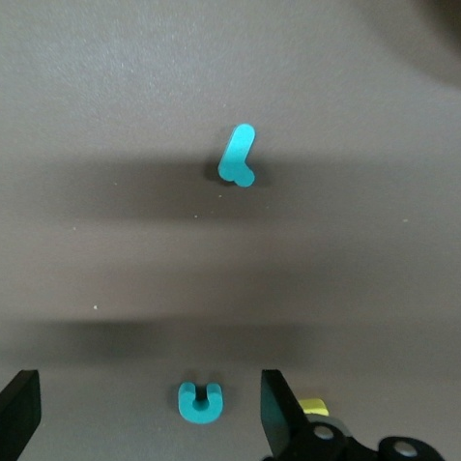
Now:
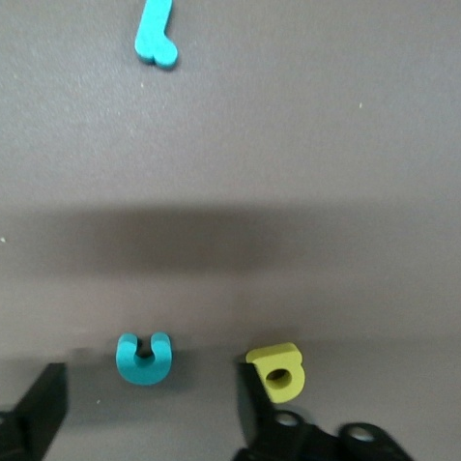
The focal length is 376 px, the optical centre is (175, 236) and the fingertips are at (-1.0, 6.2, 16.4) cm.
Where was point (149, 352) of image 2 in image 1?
[204, 397]
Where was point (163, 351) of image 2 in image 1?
[216, 399]
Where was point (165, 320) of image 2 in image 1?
[219, 375]
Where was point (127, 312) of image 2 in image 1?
[186, 365]
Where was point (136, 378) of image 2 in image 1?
[193, 417]
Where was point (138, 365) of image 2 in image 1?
[195, 407]
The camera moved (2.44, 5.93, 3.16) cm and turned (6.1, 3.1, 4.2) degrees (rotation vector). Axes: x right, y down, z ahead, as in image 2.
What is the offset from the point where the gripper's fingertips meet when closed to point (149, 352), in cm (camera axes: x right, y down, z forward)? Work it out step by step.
In image 1: (204, 397)
Lens distortion: small
With the camera's turn undone = (204, 397) rotated by (-6.1, -3.1, -4.2) degrees = (198, 444)
Shift in y = 444 - 352 = 92 px
Pixels from centre = 444 - 236 = 208 px
Depth = (focal length * move down - pixels from centre * move ahead) / shift = (376 * 5.93 - 208 * 3.16) / 92 = (2229.68 - 657.28) / 92 = 1572.4 / 92 = 17.1 cm
Right of the camera = (x - centre x) * depth / focal length = (149 - 175) * 17.1 / 376 = -1.2 cm
Down from the camera = (y - centre y) * depth / focal length = (352 - 236) * 17.1 / 376 = 5.3 cm
From the fingertips = (right, down, depth) - fingertips = (-1.2, 5.3, 17.1) - (-1.0, 6.2, 16.4) = (-0.2, -0.9, 0.7) cm
Between the fingers? maybe
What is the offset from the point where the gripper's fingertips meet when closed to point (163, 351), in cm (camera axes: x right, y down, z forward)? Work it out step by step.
In image 1: (216, 399)
Lens distortion: small
With the camera's turn undone = (216, 399) rotated by (-6.1, -3.1, -4.2) degrees = (211, 445)
Shift in y = 445 - 351 = 94 px
Pixels from centre = 445 - 236 = 209 px
Depth = (focal length * move down - pixels from centre * move ahead) / shift = (376 * 5.93 - 209 * 3.16) / 94 = (2229.68 - 660.44) / 94 = 1569.24 / 94 = 16.7 cm
Right of the camera = (x - centre x) * depth / focal length = (163 - 175) * 16.7 / 376 = -0.5 cm
Down from the camera = (y - centre y) * depth / focal length = (351 - 236) * 16.7 / 376 = 5.1 cm
From the fingertips = (right, down, depth) - fingertips = (-0.5, 5.1, 16.7) - (-1.0, 6.2, 16.4) = (0.5, -1.1, 0.3) cm
Between the fingers? maybe
